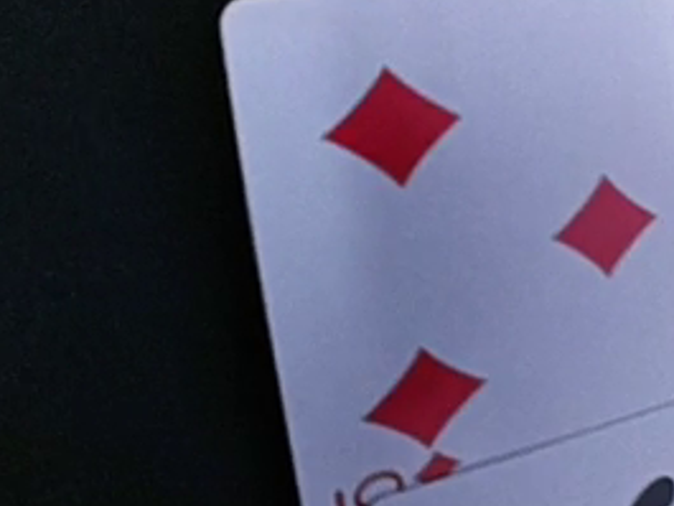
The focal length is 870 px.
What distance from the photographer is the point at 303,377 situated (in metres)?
0.09

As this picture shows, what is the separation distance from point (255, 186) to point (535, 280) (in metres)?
0.04

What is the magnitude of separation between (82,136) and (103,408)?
2.7 cm

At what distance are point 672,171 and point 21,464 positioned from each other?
8.5 centimetres

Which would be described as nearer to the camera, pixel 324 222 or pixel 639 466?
pixel 324 222

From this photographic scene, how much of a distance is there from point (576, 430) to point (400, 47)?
0.05m

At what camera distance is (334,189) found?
0.294ft

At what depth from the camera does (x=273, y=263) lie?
0.09 meters

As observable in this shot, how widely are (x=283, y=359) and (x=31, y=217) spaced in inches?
1.17

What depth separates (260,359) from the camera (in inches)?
3.56

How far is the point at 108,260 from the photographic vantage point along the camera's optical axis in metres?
0.08

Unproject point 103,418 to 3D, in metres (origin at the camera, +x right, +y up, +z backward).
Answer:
(-0.024, -0.016, -0.084)

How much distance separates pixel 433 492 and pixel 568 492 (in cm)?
2.1

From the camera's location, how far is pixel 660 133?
0.10m

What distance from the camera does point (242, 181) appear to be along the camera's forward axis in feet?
0.28

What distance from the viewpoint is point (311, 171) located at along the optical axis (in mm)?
88

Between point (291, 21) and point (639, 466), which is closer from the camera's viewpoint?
point (291, 21)

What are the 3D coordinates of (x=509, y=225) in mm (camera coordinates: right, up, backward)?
(20, 3, -98)

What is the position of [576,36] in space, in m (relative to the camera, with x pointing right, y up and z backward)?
(0.028, 0.026, -0.098)

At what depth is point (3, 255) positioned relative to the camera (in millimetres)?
79

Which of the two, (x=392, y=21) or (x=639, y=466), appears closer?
(x=392, y=21)
